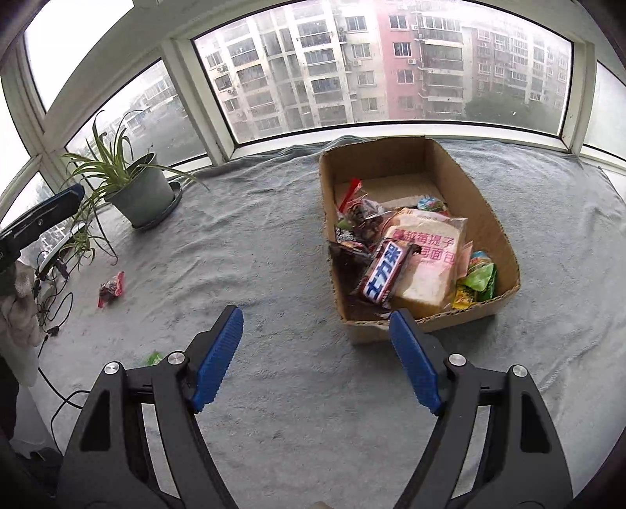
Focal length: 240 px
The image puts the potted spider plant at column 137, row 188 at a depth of 0.357 m.
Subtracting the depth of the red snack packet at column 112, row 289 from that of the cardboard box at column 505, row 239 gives -0.134 m.
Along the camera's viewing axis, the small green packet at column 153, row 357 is 0.238 m out.
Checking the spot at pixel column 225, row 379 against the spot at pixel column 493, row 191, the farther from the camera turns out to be the spot at pixel column 493, row 191.
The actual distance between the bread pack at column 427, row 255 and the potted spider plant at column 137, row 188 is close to 0.478 m.
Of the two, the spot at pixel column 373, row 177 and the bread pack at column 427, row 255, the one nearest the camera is the bread pack at column 427, row 255.
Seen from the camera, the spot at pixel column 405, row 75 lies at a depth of 0.340 m.
